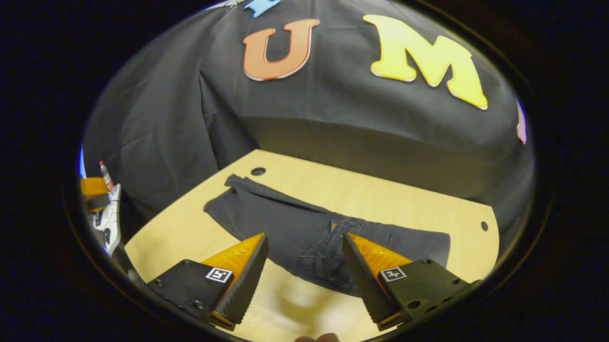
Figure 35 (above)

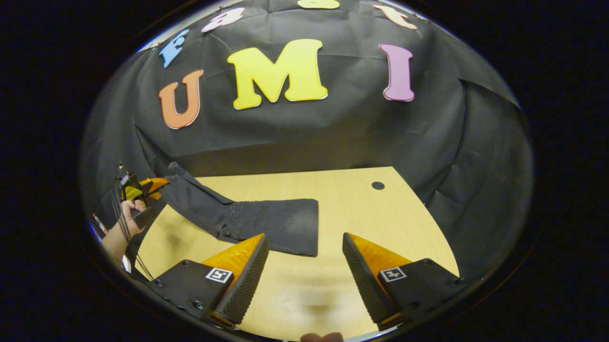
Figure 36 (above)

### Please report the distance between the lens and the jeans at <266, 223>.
410 mm

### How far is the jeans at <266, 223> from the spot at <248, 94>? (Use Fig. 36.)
479 mm

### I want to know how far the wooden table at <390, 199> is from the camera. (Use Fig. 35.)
370 mm

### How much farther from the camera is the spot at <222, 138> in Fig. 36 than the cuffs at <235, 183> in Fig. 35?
158 mm

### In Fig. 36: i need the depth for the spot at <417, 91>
392 mm

